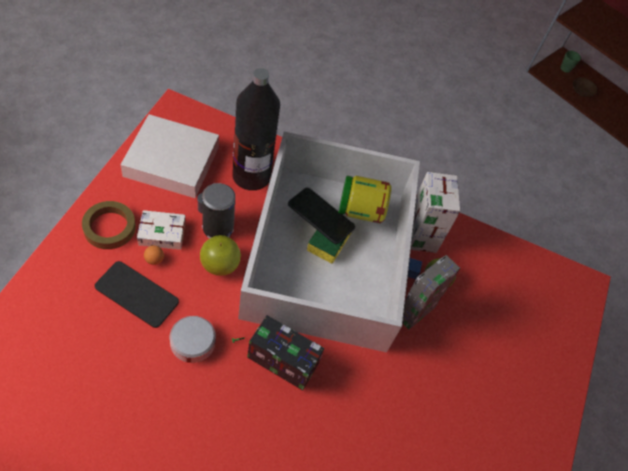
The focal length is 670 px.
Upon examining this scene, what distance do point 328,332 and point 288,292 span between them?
0.127 m

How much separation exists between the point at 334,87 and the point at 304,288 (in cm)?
169.1

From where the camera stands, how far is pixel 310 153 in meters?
1.463

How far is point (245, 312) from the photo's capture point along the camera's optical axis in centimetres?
128.2

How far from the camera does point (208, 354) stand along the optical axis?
125.0cm

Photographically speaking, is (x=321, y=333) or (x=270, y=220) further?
(x=270, y=220)

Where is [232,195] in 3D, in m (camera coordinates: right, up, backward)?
(-0.163, 0.079, -1.320)

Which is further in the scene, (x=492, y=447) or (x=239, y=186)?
(x=239, y=186)

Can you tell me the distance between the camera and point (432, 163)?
8.924 ft

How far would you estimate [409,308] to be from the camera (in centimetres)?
130.3

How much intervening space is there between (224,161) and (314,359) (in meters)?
0.546

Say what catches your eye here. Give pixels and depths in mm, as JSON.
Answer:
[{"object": "box", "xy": [170, 156], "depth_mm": 1450}, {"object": "jar", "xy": [365, 198], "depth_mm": 1366}]

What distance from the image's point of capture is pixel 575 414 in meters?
1.302

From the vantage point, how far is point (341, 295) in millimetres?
1368

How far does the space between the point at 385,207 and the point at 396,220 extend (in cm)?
13.2

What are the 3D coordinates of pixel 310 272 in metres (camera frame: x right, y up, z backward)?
(-0.007, -0.077, -1.388)

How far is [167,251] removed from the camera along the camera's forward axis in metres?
1.371
